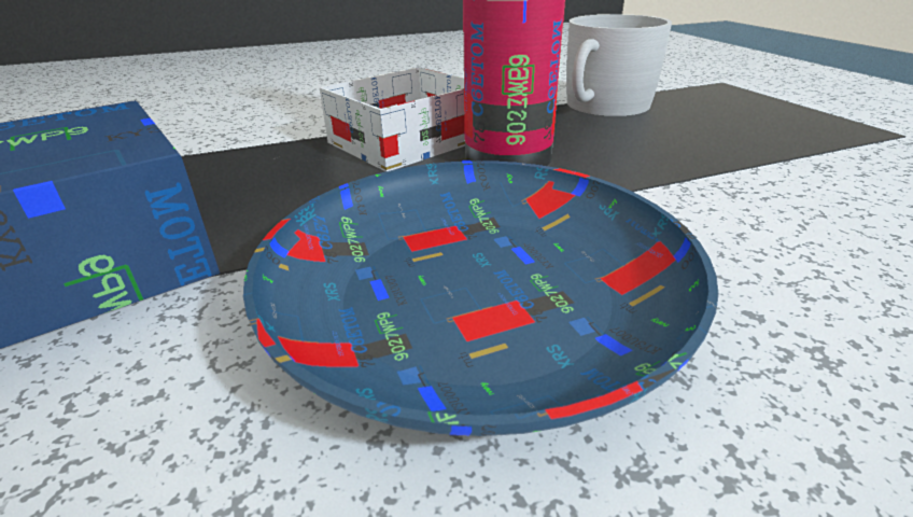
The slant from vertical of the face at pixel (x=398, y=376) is 72°.
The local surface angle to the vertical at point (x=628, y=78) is 4°.
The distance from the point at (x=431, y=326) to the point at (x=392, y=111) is 7.9 in.
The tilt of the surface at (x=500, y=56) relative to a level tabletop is 90°.
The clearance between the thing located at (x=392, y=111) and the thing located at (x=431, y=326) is 2.4 in.
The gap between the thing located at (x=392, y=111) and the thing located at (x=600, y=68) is 3.6 in.
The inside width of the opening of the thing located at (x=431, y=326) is 8.1 in.
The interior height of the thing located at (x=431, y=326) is 1.0 in.
